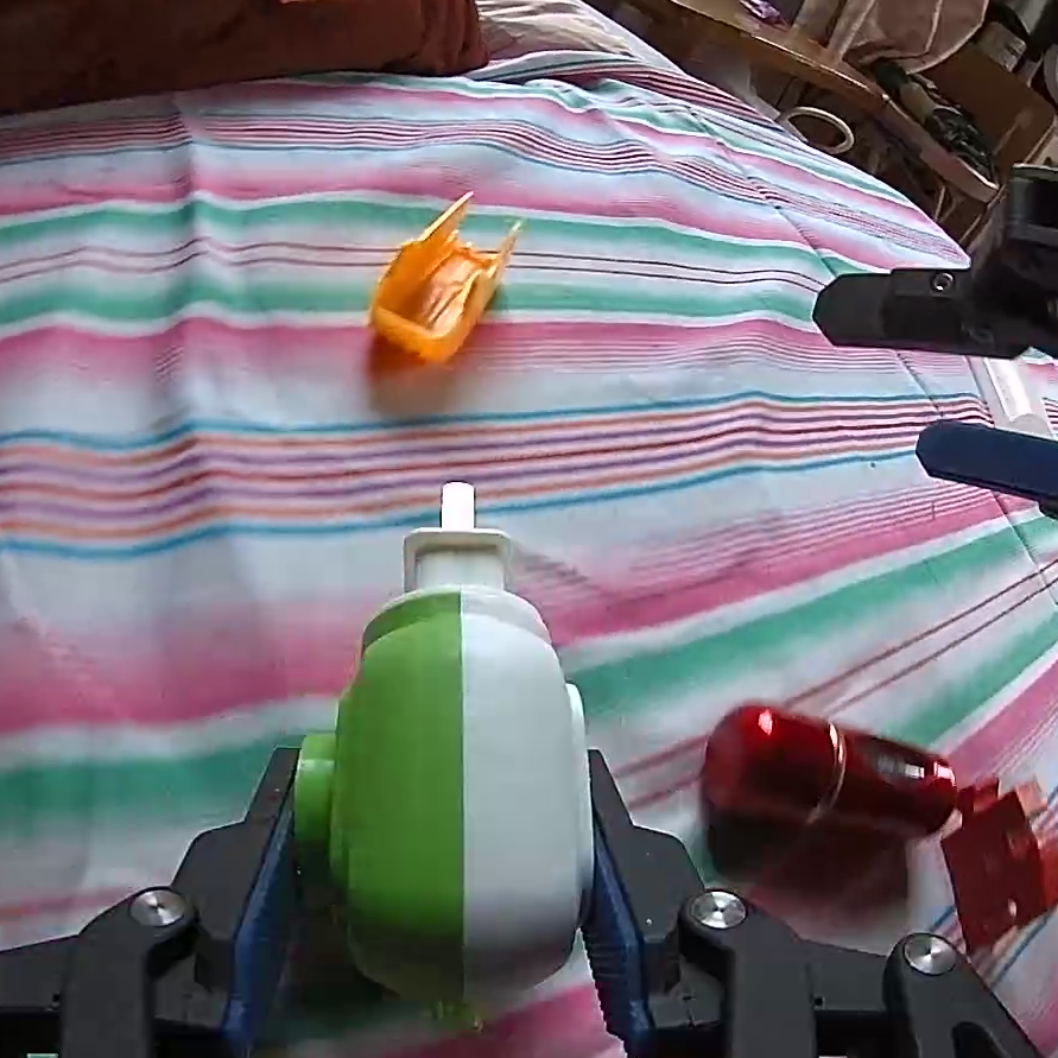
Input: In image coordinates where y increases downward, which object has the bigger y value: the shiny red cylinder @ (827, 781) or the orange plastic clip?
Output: the shiny red cylinder
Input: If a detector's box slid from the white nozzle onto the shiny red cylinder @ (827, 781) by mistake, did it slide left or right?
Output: right
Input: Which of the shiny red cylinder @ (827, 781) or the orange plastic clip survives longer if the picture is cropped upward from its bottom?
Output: the orange plastic clip
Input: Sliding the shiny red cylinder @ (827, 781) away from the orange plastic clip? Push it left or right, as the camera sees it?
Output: right
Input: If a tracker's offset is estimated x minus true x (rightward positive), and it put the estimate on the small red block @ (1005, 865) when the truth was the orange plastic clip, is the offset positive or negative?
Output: positive
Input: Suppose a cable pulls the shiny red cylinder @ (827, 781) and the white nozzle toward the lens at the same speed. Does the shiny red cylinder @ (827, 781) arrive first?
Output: no
